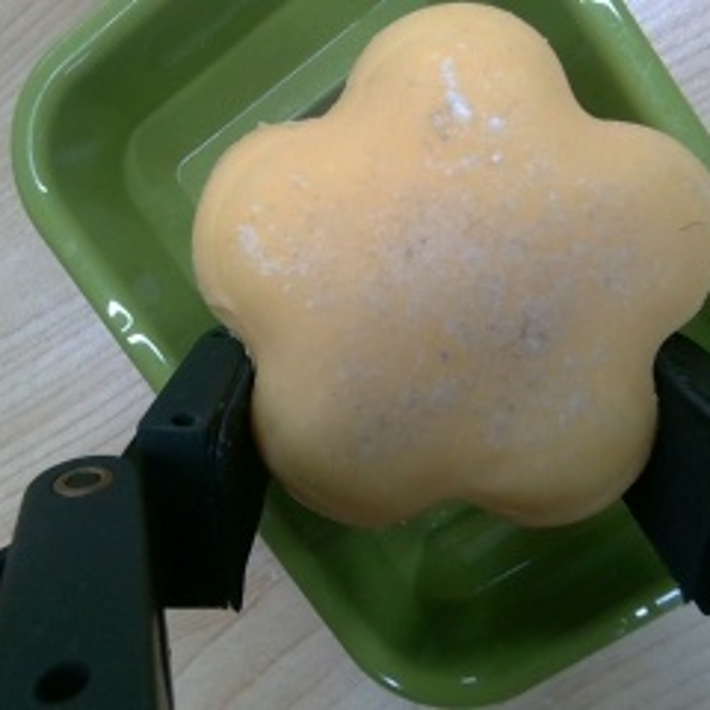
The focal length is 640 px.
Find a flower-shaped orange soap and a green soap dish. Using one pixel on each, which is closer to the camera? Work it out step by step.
Flower-shaped orange soap: at (460, 267), depth: about 7.3 cm
Green soap dish: at (78, 164), depth: about 10.6 cm
Depths: 7.3 < 10.6
Closer to the camera: flower-shaped orange soap
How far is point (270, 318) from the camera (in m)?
0.076
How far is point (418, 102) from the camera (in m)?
0.073
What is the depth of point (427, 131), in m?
0.073
